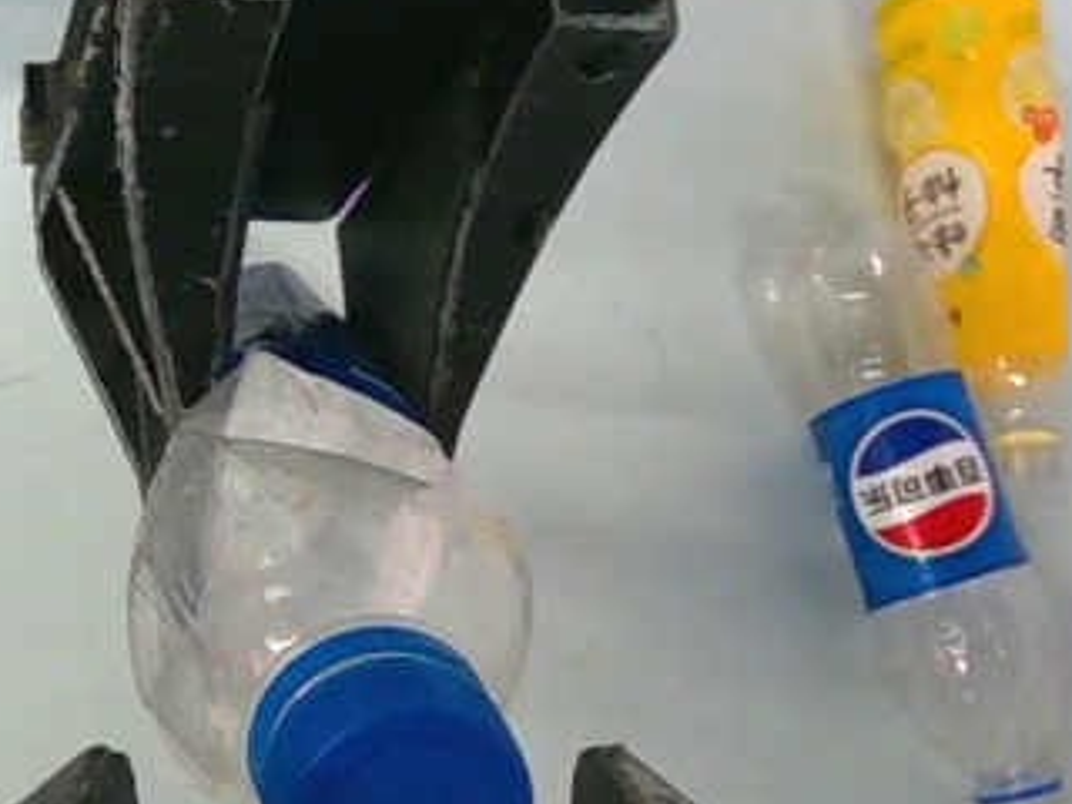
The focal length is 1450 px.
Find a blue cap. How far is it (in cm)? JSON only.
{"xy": [390, 772], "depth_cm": 15.3}
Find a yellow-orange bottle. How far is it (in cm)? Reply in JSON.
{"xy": [969, 112], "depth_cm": 56.3}
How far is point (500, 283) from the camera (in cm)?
24.2
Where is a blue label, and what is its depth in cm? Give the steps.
Position in the image: (902, 437)
Edge pixels: (884, 387), (948, 585)
Apparent span = sqrt((948 - 884)^2 + (585 - 387)^2) = 208 px
Physical span ≈ 7.4 cm
Distance = focal length * physical span / apparent span = 1450 * 7.4 / 208 = 51.6 cm
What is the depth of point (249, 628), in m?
0.189
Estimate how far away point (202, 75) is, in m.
0.197
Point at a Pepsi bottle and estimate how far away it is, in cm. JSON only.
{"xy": [842, 309], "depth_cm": 56.4}
